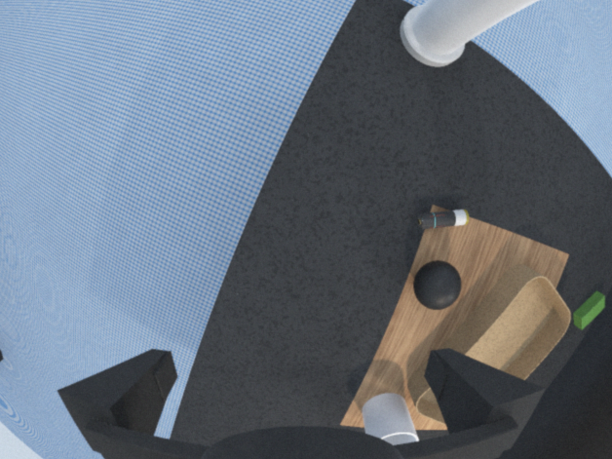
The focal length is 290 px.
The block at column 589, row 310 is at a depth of 0.38 m.
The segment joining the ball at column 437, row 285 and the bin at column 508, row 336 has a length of 0.25 m.
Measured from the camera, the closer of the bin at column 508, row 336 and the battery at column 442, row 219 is the battery.
